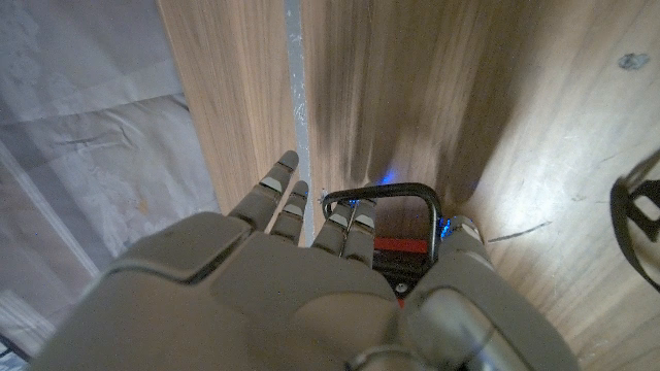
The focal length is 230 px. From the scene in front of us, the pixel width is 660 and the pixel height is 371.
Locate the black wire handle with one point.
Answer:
(413,196)

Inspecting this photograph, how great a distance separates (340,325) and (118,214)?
0.443 metres

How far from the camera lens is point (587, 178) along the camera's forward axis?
0.123m

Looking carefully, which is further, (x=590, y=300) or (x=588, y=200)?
(x=590, y=300)

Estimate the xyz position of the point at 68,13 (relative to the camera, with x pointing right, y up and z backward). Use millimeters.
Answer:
(-296, 185, -255)

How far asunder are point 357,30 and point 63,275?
473mm

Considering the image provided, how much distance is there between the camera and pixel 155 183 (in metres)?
0.381

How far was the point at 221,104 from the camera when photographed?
0.316 metres

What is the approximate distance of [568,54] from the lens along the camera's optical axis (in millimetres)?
109

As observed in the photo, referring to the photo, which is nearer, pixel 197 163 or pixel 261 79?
pixel 261 79

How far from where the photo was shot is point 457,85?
14.2 cm

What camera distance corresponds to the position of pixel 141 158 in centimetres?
35.5

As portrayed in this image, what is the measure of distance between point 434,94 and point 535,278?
5.49 inches

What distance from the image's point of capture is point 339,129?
21.1 cm

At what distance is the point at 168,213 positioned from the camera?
16.33 inches

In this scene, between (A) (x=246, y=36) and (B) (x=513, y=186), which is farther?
(A) (x=246, y=36)

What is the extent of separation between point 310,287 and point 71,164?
40.6cm

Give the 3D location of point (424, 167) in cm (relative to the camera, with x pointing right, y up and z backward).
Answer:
(7.0, 1.9, -17.7)
